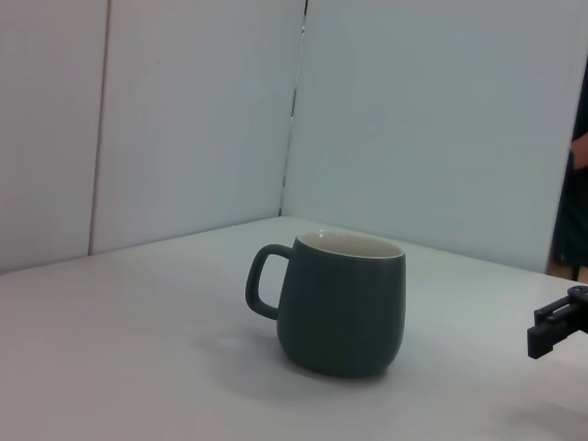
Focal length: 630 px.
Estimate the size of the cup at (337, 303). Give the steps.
Real size ≈ 12.8 cm
Edges: (245, 292), (404, 312)
Apparent size = √((404 − 245)² + (312 − 292)²) = 160 px
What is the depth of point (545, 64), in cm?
80.8
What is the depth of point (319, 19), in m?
0.954
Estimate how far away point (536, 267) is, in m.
0.830
